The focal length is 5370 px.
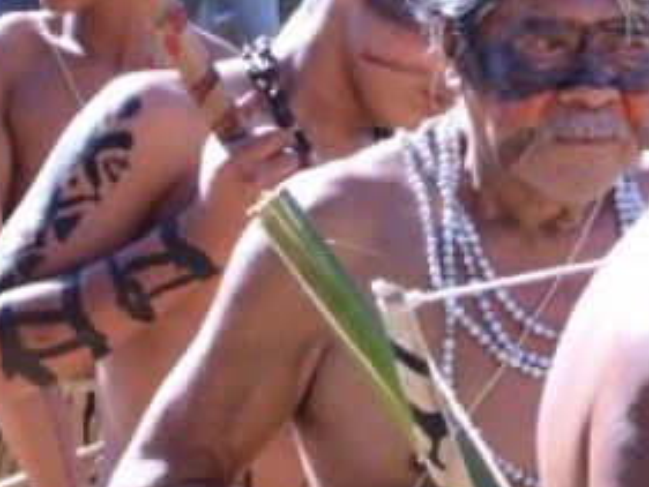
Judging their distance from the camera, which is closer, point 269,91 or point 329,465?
point 329,465

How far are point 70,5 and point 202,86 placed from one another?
395 centimetres

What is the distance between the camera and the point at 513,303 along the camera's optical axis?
7.02 meters

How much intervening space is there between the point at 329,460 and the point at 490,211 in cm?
40

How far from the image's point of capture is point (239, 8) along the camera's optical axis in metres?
21.9

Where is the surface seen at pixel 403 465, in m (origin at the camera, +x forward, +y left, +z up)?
(6.89, -0.10, -0.28)

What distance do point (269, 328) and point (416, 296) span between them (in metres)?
1.41

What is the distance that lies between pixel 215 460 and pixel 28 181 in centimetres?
524

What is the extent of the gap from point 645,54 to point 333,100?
5.36 feet

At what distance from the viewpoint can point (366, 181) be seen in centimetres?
704

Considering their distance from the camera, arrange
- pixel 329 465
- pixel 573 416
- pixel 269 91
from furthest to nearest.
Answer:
pixel 269 91 → pixel 329 465 → pixel 573 416

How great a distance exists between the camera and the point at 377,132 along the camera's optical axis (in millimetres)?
8455

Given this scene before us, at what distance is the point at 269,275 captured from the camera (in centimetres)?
674

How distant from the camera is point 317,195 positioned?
276 inches

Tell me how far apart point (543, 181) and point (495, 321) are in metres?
0.29

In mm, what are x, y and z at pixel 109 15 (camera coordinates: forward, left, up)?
(11945, 477, 508)

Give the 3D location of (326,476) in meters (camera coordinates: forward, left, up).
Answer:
(6.97, 0.00, -0.30)

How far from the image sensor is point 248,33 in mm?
21708

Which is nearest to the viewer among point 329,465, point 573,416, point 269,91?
point 573,416

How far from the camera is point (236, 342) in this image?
22.2 feet

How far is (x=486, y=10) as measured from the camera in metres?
6.76

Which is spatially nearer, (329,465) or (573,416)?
(573,416)
